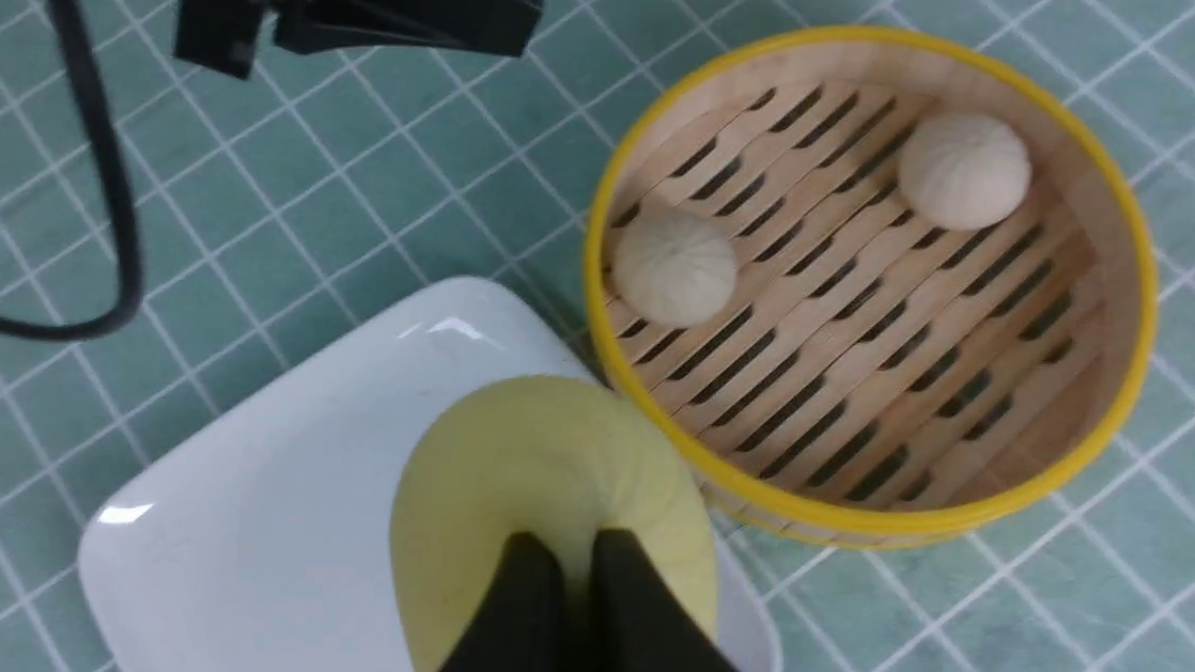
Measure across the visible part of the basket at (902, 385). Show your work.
Actual size ≈ 22.3 cm
Edges: (695, 73), (1049, 492)
Apparent size = √((1049 - 695)² + (492 - 73)²) = 549 px
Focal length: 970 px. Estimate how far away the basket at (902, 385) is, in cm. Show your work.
Depth = focal length · actual size / apparent size = 970 · 22.3 / 549 = 39.4 cm
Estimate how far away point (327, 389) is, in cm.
45.8
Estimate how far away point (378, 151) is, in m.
0.508
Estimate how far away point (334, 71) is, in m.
0.527
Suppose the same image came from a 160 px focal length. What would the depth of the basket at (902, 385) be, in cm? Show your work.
Depth = focal length · actual size / apparent size = 160 · 22.3 / 549 = 6.5 cm
